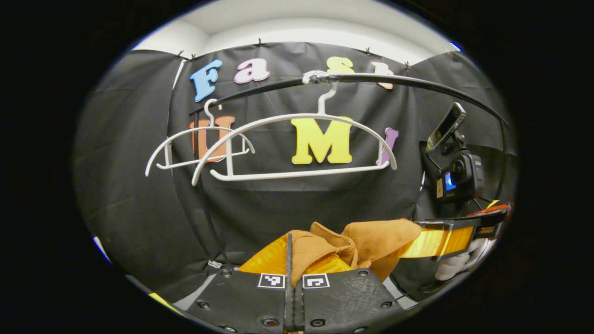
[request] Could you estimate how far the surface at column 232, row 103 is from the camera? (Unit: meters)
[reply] 0.67
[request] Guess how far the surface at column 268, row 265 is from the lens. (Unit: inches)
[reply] 3
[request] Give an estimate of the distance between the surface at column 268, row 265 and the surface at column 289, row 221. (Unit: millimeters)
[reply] 794
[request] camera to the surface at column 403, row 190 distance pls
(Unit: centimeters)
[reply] 75
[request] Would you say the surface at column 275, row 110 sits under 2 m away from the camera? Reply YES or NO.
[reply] YES
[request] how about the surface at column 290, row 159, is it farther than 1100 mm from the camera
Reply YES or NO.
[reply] NO
